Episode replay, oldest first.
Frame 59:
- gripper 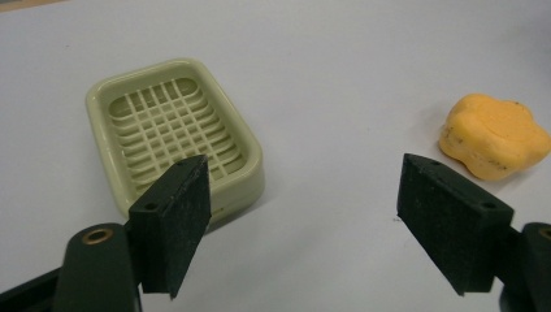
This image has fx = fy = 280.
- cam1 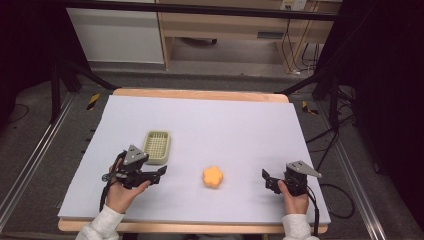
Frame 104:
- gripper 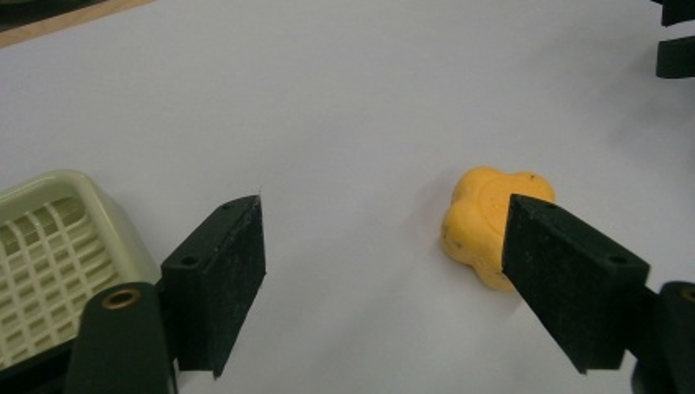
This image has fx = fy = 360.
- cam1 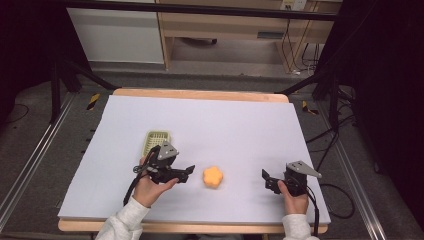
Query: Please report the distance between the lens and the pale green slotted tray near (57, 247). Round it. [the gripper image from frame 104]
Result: 18 centimeters
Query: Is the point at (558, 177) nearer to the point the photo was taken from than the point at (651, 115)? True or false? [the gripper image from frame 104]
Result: true
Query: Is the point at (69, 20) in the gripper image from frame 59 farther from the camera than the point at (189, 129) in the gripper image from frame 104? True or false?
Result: true
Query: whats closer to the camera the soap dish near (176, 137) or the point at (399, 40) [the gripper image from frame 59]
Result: the soap dish near (176, 137)
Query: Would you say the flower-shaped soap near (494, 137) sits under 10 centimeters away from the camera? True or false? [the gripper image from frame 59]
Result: false
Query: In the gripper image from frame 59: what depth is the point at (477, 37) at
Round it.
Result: 31 centimeters
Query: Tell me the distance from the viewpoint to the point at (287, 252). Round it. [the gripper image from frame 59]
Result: 17 centimeters
